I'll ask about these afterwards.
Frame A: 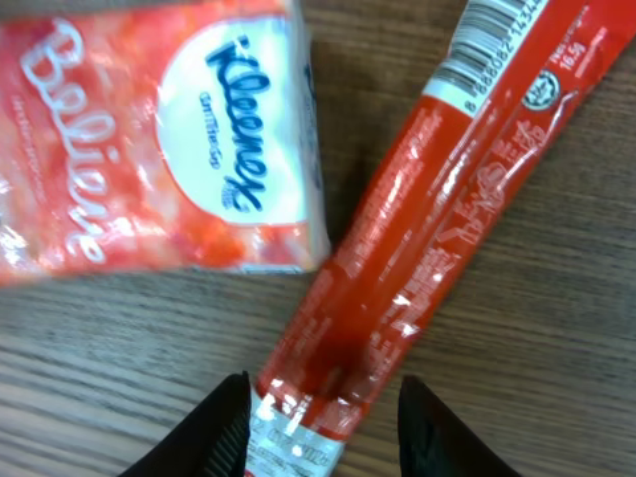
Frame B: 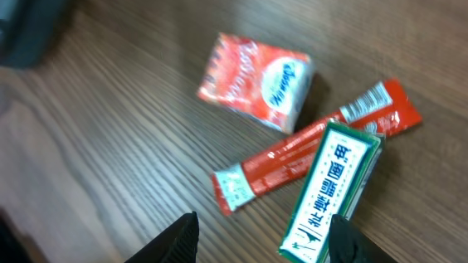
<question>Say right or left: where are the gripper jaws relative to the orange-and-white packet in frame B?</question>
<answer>left</answer>
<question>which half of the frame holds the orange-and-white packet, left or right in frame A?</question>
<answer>right</answer>
